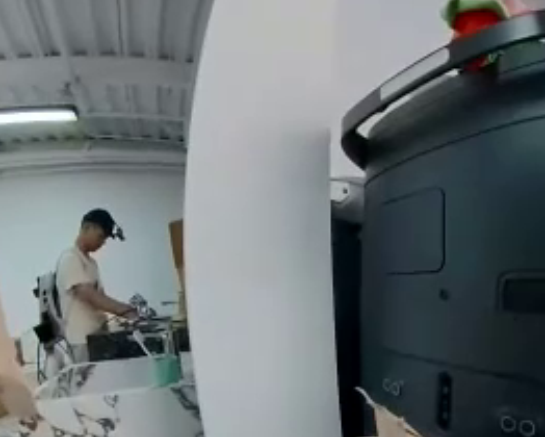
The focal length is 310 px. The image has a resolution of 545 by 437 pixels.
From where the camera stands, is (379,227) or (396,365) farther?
(379,227)

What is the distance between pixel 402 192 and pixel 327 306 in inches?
9.36

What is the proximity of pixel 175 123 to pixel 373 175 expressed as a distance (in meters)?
3.71

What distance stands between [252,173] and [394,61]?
1.90 meters

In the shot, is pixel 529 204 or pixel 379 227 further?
pixel 379 227

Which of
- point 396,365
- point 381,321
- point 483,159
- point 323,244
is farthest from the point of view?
point 323,244

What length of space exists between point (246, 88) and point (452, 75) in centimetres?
33.3

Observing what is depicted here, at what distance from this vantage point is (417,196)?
447 mm

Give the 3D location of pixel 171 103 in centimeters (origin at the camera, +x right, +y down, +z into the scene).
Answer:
(-108.8, -121.1, 359.6)

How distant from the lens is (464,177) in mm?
367

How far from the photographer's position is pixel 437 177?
0.41 meters

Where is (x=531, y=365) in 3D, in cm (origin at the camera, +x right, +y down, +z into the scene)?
(27.2, 15.0, 23.2)

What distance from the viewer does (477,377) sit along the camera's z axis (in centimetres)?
29.2

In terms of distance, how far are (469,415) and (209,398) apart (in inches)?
15.45

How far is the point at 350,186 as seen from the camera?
947 mm

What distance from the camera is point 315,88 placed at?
0.62 meters

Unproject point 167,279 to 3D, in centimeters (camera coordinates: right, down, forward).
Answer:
(-127.2, 67.6, 395.9)

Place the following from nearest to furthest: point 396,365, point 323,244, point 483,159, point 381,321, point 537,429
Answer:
point 537,429, point 483,159, point 396,365, point 381,321, point 323,244

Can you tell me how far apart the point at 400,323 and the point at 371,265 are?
12.9 cm

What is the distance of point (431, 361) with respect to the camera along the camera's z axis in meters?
0.37

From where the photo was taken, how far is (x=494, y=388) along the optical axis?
267mm

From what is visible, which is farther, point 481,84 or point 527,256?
point 481,84

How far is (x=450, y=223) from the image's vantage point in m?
0.38
